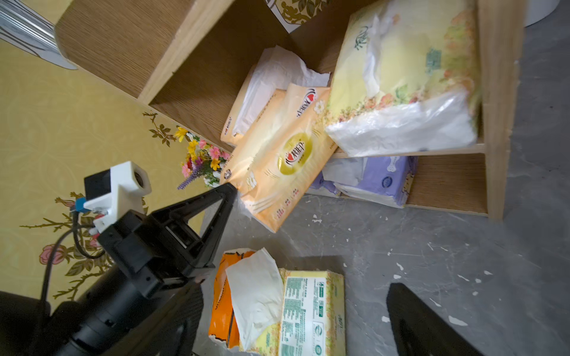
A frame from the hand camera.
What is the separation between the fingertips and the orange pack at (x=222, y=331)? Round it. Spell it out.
thirty-five centimetres

